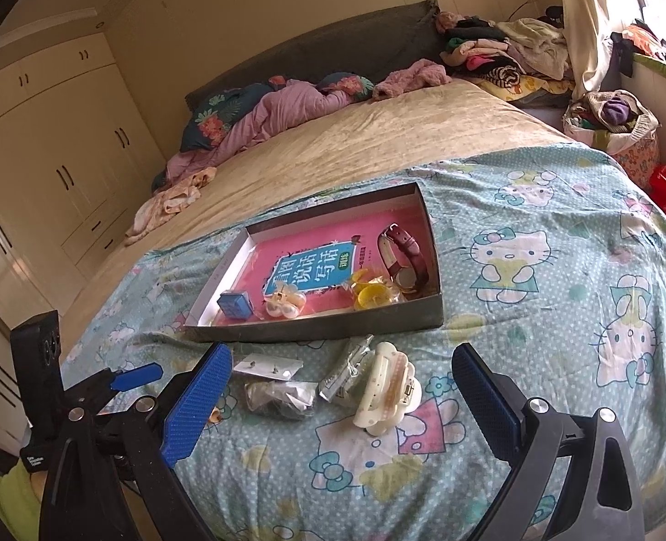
Need depth of the point at (244, 96) from the camera. Report lengths in m.
1.4 metres

Need depth of the point at (330, 91) from the camera. Report lengths in m.
1.4 metres

Need depth of the point at (352, 71) from the camera. Report lengths in m.
1.6 metres

Need depth of the point at (137, 95) from the camera. Report lengths in m.
1.9 metres

Need depth of the point at (491, 210) from the camera. Report lengths in m.
0.3 metres

Need depth of the point at (293, 468) from the camera. Report lengths in m.
0.2 metres

Quick sanity check: the point at (563, 215) more than 0.2 metres out from the camera? Write 1 for yes and 0 for no.
1

Between the point at (293, 468) and the point at (244, 96), how far is it? Report lengths in m.
1.7 metres

